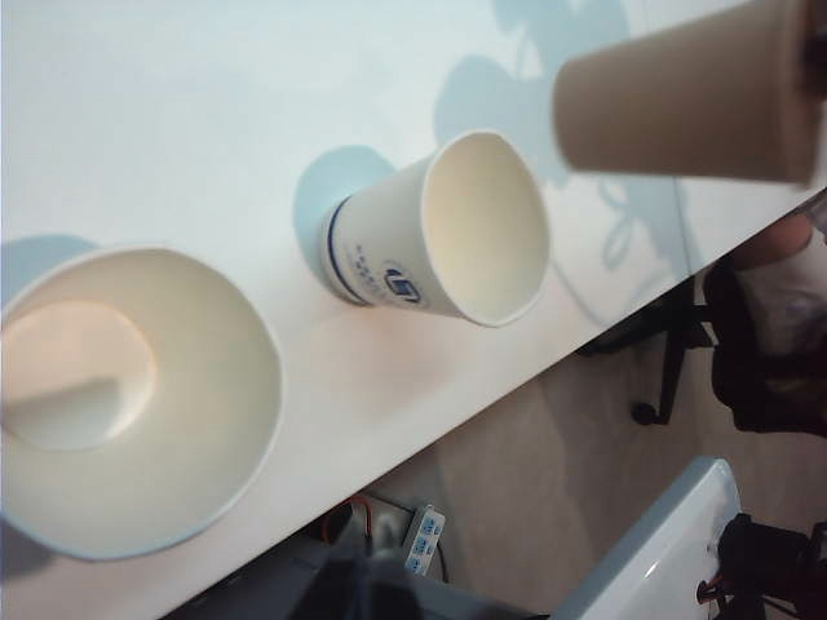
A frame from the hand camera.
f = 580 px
The white cup seen at (x=446, y=238) is roughly 3 in across.
In real life, the white cup seen at (x=446, y=238) is about 4 in long.
